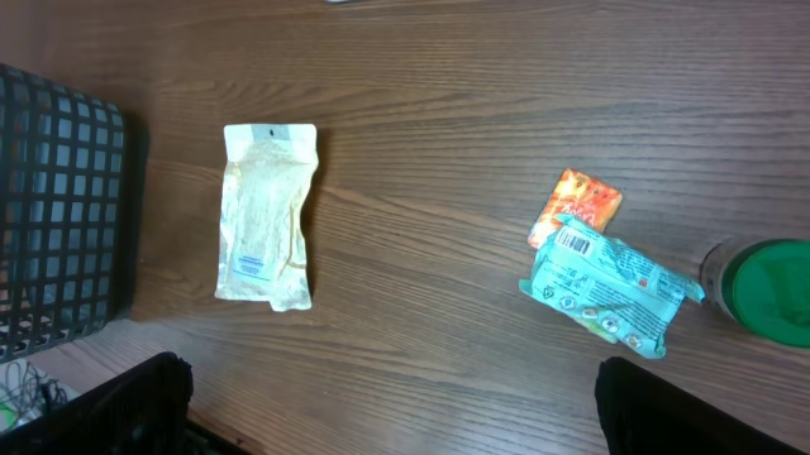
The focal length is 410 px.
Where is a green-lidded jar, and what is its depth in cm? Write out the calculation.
Pixel: (754, 272)
Edge pixels: (755, 239), (755, 331)
Span in the image = 331 - 239 = 92 px
Real span ~ 6.1 cm
Distance = focal length * real span / span in the image = 410 * 6.1 / 92 = 27.2 cm
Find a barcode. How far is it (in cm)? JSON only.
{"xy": [577, 244], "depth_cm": 33.6}
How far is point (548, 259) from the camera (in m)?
0.346
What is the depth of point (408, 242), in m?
0.450
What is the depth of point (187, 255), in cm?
59.7
